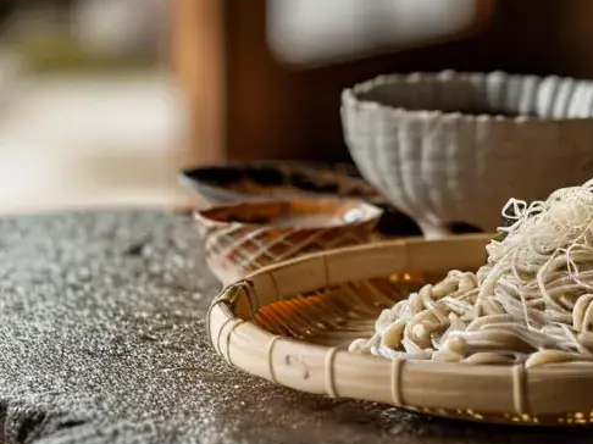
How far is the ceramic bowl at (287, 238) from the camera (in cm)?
163.8
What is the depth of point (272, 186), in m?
1.76
